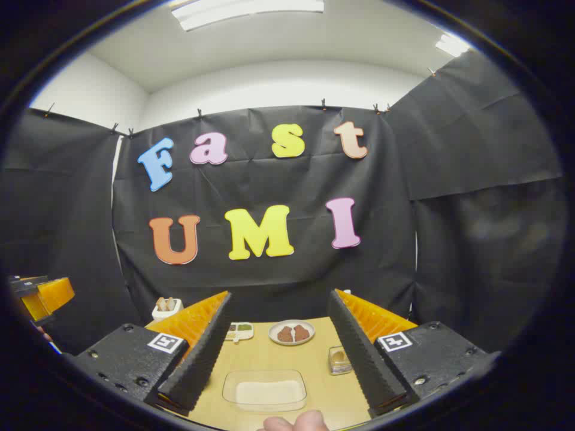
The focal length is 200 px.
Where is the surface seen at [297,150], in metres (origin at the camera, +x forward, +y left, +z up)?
(1.095, -0.062, 0.443)

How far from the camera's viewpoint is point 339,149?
111.3 centimetres

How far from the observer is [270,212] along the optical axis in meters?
1.04

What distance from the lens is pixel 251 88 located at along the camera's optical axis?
4.185ft

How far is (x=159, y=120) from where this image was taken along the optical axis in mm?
1188

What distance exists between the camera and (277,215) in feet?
3.42

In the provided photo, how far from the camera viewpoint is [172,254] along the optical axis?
0.91 metres

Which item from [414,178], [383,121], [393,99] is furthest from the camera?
[393,99]

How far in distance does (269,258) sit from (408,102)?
146.2cm

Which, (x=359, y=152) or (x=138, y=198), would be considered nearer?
(x=138, y=198)

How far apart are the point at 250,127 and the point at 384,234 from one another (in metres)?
1.10

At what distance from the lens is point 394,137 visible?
3.626ft

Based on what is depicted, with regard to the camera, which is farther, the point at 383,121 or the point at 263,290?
the point at 383,121

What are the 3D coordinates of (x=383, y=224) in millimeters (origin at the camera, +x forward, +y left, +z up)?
(1039, -568, -55)

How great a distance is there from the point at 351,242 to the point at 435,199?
1.900 feet

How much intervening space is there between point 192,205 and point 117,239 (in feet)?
1.81

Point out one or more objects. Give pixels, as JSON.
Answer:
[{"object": "rice tray", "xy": [263, 389]}]

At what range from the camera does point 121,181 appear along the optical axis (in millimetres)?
812
